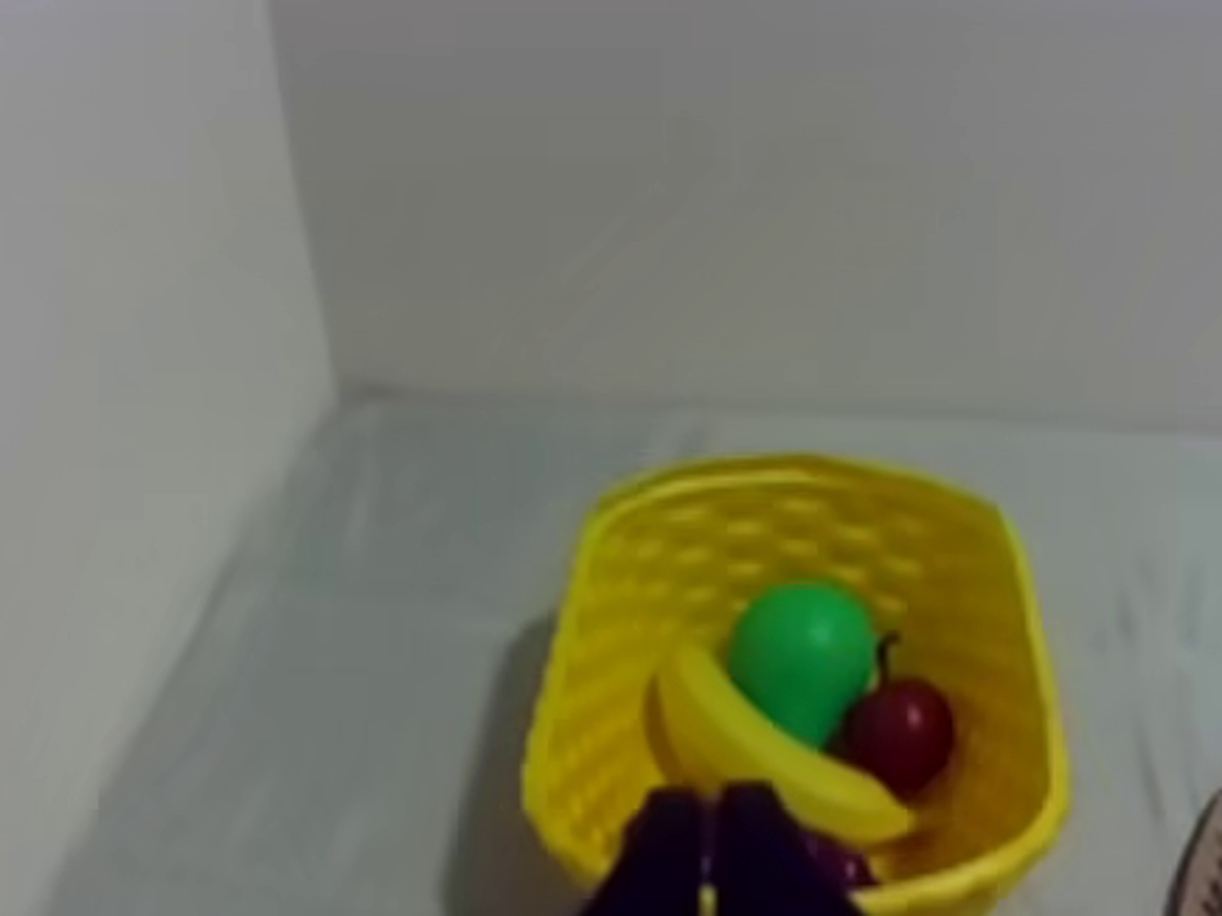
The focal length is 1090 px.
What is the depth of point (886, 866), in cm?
44.2
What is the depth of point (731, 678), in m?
0.489
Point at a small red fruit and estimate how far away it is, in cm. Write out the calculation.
Position in the image: (897, 734)
Opposite edges: (862, 699), (953, 744)
Span in the image = sqrt((953 - 862)**2 + (744 - 699)**2) = 102 px
True span ~ 4.5 cm
Depth = focal length * true span / span in the image = 1090 * 4.5 / 102 = 48.1 cm
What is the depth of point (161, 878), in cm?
44.6
